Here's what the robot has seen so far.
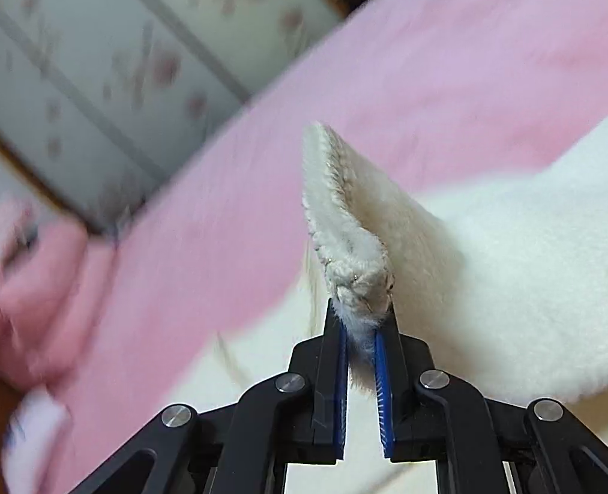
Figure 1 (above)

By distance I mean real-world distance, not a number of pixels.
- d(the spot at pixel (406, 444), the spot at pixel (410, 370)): 22 mm
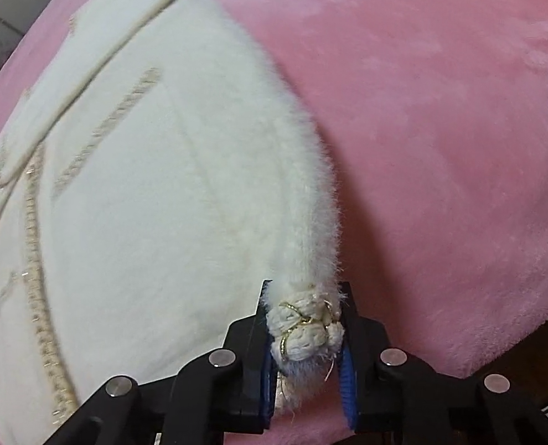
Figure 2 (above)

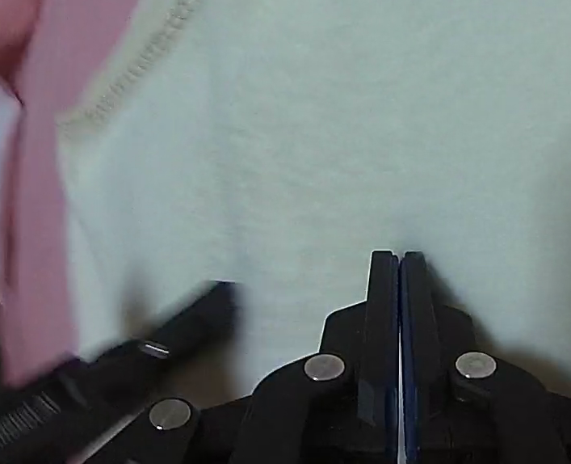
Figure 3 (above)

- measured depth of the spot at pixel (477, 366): 77 mm
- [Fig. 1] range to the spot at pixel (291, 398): 78 mm
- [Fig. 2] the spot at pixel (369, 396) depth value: 71 mm
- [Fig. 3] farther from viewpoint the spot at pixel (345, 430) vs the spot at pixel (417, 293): the spot at pixel (417, 293)
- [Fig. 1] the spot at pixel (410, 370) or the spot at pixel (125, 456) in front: the spot at pixel (125, 456)
